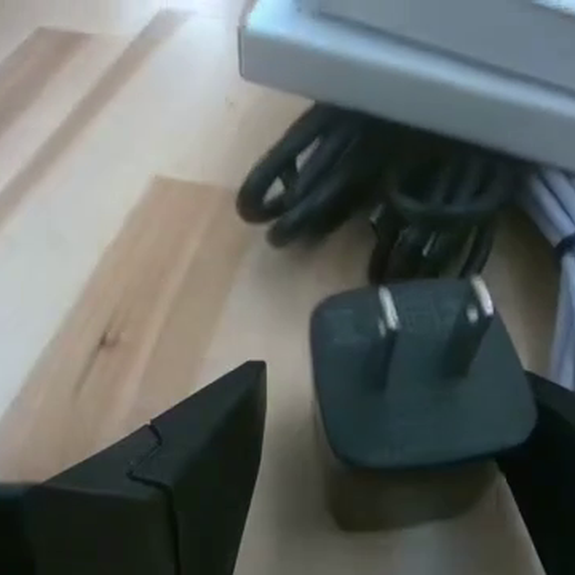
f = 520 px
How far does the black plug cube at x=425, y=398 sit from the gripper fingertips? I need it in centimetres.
3.5 centimetres

